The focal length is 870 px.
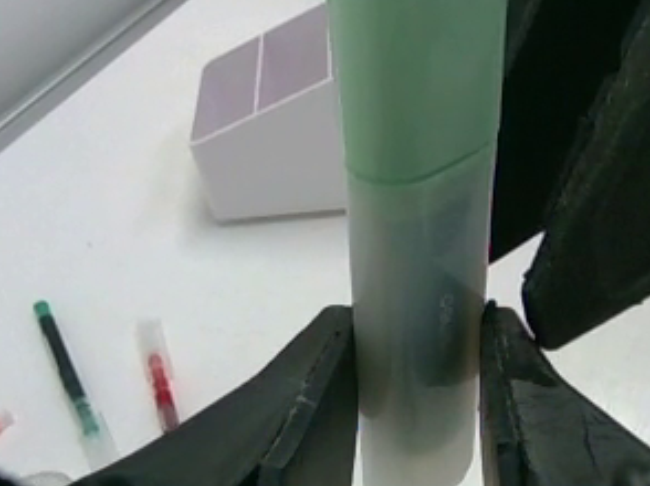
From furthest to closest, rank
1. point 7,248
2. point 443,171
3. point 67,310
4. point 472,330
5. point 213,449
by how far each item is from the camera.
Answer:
1. point 7,248
2. point 67,310
3. point 472,330
4. point 443,171
5. point 213,449

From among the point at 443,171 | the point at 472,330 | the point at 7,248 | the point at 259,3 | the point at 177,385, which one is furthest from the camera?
the point at 259,3

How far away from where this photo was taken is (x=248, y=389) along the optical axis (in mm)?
107

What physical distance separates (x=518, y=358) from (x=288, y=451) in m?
0.039

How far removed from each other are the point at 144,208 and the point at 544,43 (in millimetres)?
535

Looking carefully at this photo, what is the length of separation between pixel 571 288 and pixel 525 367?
0.013 m

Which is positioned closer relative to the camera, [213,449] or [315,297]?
[213,449]

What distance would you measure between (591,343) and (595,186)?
0.432m

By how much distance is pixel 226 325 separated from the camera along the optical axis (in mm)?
564

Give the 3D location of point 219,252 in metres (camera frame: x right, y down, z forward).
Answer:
(-0.069, 0.007, 0.604)

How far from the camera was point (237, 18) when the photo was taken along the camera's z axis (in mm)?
780

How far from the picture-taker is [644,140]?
107 mm

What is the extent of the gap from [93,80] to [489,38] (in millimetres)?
688

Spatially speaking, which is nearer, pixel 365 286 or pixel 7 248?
pixel 365 286

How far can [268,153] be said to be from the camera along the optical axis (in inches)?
22.38

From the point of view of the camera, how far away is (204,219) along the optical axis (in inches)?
24.67

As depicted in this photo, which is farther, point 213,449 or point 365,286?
point 365,286

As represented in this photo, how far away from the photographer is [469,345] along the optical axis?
13.4 cm

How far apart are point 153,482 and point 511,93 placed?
0.272ft

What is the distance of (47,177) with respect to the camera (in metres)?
0.677

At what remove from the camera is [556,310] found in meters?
0.115

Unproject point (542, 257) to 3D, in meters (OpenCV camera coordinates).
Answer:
(0.030, 0.002, 0.115)

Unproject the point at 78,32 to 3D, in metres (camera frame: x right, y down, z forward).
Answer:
(-0.216, -0.189, 0.804)
